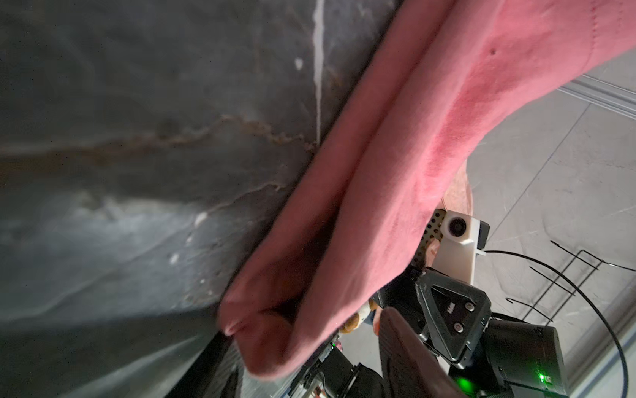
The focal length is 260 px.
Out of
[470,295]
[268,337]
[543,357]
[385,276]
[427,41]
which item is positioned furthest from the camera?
[543,357]

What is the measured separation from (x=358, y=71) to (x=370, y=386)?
1.824 ft

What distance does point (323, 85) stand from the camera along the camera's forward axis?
0.061 m

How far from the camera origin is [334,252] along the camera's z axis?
0.076m

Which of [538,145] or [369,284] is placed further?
[538,145]

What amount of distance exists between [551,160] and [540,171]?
34mm

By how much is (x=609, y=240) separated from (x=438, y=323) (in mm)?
666

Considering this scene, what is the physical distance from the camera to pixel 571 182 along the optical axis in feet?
2.079

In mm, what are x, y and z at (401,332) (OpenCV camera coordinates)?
(25, 37, 80)

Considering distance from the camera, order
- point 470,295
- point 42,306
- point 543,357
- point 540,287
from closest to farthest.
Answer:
point 42,306
point 470,295
point 543,357
point 540,287

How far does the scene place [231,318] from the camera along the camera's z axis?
83 mm

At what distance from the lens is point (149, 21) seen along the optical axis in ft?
0.093

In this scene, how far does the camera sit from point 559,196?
643 millimetres

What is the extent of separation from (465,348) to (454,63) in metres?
0.270

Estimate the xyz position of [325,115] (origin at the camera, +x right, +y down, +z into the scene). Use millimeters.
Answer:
(2, -22, 69)

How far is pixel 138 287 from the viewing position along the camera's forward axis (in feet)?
0.170

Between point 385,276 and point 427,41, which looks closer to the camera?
point 427,41

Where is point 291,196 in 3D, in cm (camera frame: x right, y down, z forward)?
(-0.8, -0.1, 8.0)

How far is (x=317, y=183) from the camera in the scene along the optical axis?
7.6 centimetres

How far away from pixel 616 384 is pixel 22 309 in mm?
953

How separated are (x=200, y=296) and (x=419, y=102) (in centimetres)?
7.5

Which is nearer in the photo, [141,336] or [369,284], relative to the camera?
[141,336]

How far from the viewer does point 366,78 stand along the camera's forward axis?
6.7 cm
